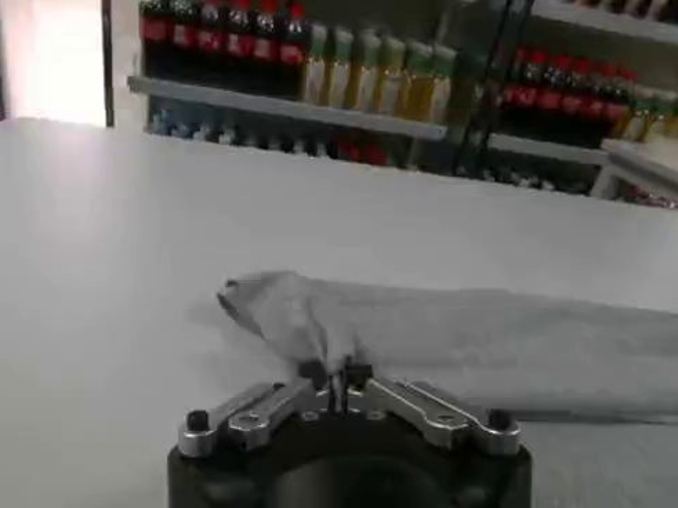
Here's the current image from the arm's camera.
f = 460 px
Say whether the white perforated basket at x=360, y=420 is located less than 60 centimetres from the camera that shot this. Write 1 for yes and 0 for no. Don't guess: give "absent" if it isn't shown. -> absent
